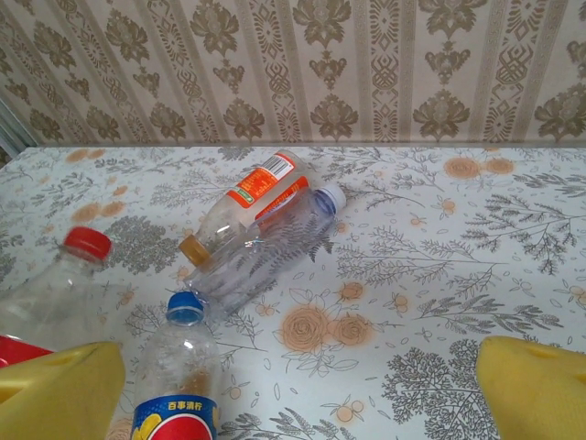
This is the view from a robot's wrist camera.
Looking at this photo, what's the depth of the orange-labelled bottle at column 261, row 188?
373 mm
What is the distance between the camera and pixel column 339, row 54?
441 mm
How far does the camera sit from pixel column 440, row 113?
461 mm
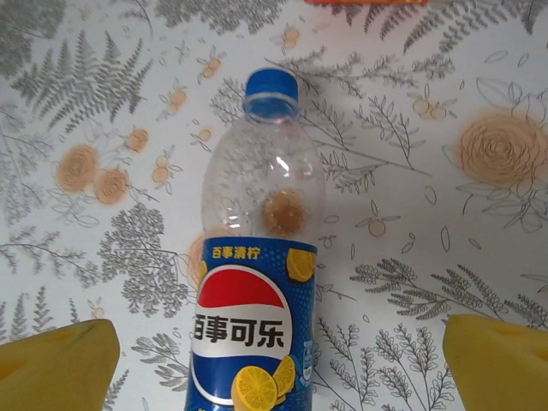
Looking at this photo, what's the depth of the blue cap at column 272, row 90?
176 mm
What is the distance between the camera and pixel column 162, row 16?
280 mm
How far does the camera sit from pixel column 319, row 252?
191 mm
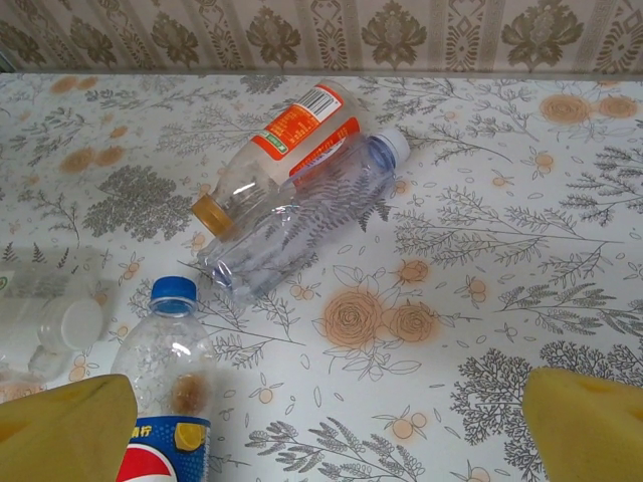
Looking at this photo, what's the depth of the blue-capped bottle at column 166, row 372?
243 mm
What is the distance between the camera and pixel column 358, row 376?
254 mm
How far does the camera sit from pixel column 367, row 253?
303 mm
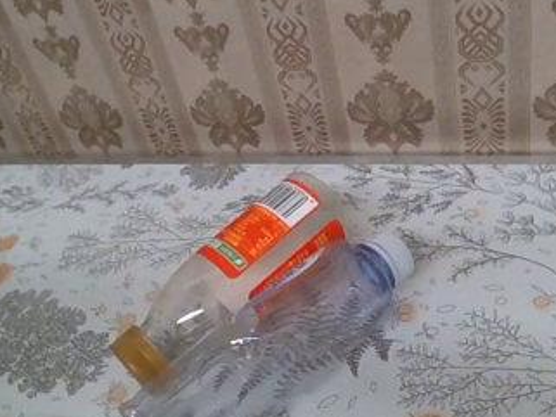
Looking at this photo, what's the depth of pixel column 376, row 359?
381 mm
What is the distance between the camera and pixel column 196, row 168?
574 mm
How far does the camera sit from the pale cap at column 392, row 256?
386 mm
